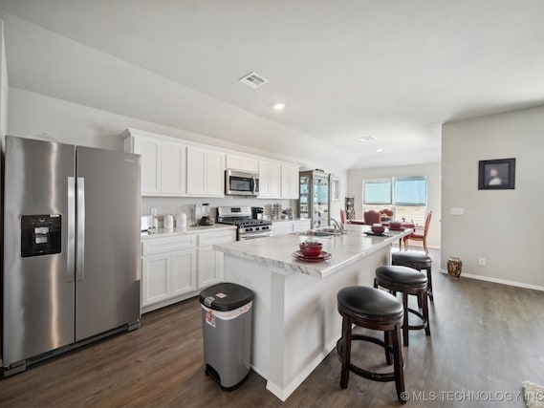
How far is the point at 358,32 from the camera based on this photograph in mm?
1941

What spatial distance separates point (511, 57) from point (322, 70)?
1.90m

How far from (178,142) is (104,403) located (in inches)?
115

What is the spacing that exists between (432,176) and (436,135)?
226 cm

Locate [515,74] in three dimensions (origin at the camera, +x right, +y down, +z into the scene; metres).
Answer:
(2.83, -1.51, 2.63)

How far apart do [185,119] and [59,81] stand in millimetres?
1456

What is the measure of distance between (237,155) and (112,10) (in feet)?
8.55

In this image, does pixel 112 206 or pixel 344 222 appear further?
pixel 344 222

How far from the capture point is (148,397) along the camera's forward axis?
154cm

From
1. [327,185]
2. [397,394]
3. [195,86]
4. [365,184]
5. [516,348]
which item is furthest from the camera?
[365,184]

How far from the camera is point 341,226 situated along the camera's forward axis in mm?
2772

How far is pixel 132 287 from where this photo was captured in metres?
2.35

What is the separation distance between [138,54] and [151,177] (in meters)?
1.42

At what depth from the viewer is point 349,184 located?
27.7ft

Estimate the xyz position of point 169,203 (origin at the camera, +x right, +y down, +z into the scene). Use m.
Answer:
(-1.65, -0.01, 3.56)

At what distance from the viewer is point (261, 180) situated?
4.77 metres

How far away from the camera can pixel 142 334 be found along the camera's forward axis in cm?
229

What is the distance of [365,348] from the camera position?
2118 mm

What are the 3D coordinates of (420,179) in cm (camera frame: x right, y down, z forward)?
(460, -77, 700)

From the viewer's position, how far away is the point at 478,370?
181cm

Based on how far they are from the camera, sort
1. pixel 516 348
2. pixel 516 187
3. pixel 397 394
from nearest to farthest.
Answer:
pixel 397 394, pixel 516 348, pixel 516 187

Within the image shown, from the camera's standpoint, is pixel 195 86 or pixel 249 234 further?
pixel 249 234

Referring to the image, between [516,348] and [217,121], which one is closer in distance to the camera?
[516,348]
